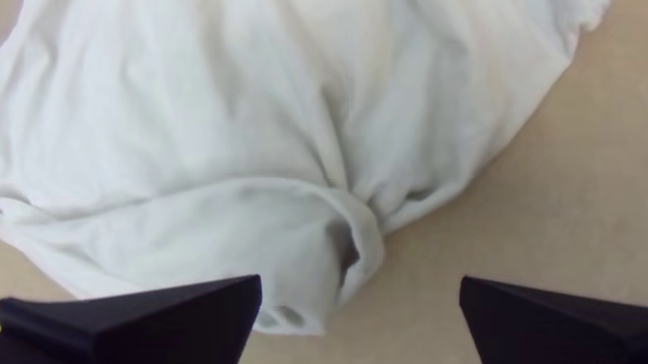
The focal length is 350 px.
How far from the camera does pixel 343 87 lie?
16.8 cm

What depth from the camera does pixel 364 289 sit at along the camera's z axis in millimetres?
176

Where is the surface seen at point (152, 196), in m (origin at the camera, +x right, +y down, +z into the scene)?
(-0.098, 0.008, 0.184)

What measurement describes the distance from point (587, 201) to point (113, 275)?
0.923 feet

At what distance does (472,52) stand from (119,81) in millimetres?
208

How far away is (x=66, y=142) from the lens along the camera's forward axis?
206 mm

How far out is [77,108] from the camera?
0.20 m

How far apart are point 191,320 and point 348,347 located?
0.13m

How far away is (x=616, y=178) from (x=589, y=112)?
0.04 meters

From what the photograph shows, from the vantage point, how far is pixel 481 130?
15.3cm

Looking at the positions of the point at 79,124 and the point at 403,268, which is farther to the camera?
the point at 79,124

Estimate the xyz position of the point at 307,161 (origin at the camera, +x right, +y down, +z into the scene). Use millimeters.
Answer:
(-8, -10, 166)

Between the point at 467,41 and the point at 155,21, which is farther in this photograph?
the point at 155,21

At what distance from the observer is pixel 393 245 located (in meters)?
0.17

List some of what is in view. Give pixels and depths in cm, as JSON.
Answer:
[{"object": "shirt", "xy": [303, 231], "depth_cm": 16.3}]

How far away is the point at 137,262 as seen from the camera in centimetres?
18.2

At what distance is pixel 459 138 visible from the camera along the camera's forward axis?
6.17 inches
